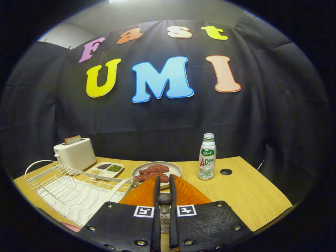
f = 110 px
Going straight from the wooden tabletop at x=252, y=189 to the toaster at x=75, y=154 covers 0.731 metres.
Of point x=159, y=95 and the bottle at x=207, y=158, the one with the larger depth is point x=159, y=95.
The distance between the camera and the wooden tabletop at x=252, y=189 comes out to 0.243 metres.
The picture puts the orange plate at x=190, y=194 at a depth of 0.082 metres.
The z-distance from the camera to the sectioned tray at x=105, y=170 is 0.443 metres.
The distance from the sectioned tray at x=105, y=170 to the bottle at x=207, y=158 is 0.447 metres.
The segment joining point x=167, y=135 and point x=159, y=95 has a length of 0.247 metres.
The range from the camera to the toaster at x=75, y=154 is 0.382 metres.
